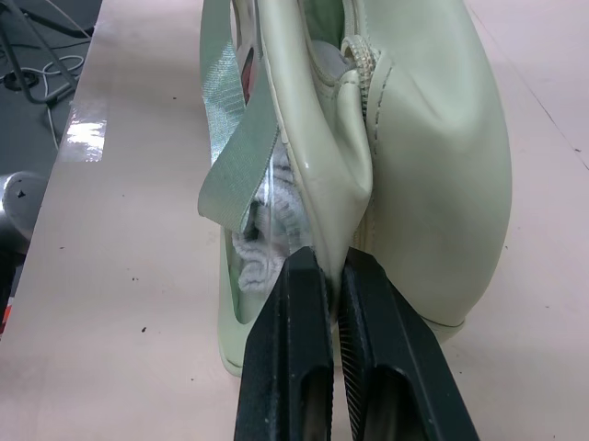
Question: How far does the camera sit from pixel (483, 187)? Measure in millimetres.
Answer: Approximately 87 mm

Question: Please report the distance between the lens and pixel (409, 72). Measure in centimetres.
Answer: Approximately 9.0 cm

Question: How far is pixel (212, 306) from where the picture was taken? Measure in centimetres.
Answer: Approximately 19.0 cm

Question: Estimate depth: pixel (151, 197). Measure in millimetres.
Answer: Approximately 227 mm

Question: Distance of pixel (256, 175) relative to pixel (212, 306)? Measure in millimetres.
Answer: Approximately 101 mm

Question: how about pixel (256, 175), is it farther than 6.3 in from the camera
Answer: Nope

